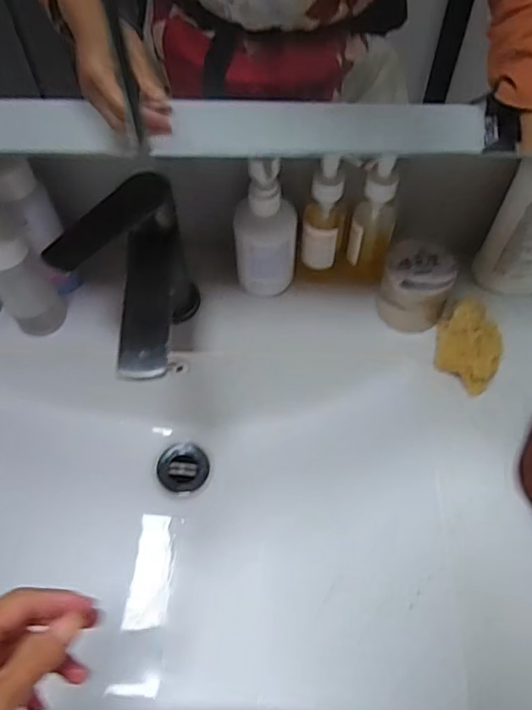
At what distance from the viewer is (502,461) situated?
1.665ft

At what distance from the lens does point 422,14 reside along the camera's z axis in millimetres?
1706

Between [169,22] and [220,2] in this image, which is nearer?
[220,2]

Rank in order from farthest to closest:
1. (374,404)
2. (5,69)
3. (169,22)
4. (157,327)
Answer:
(5,69), (169,22), (374,404), (157,327)

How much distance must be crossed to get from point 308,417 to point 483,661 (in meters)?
0.258

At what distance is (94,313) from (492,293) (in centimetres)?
40.4

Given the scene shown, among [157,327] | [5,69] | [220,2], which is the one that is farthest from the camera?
[5,69]

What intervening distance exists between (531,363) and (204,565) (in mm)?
378

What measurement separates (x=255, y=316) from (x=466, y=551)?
0.289 metres

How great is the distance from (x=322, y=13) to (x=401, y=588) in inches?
24.55

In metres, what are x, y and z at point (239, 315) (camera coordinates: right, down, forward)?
(-0.027, -0.040, 0.597)

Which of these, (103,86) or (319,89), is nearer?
(103,86)

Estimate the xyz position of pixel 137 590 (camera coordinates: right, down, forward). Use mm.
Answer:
(-127, 233, 588)

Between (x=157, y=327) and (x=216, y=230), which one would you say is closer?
(x=157, y=327)

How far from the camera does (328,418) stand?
1.947 ft

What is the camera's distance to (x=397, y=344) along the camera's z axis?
0.575 meters

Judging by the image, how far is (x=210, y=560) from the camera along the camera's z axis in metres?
0.602

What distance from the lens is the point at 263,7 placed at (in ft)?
2.169

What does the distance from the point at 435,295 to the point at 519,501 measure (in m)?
0.190

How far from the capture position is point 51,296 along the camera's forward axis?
0.565 metres

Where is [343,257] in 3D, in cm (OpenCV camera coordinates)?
(7.8, -9.9, 59.7)

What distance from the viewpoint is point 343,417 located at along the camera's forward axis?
58.5cm

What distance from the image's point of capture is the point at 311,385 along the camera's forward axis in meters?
0.603
